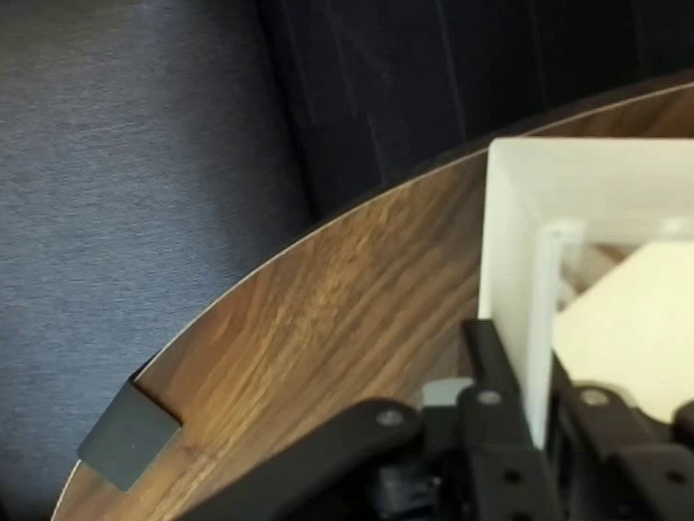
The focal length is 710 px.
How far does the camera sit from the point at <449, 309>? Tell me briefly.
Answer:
Looks like 24.0 centimetres.
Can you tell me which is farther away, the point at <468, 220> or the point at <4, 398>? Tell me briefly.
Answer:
I'd go with the point at <4, 398>.
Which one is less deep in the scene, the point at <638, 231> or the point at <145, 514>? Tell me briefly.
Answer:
the point at <638, 231>
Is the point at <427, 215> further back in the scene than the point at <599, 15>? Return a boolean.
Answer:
False
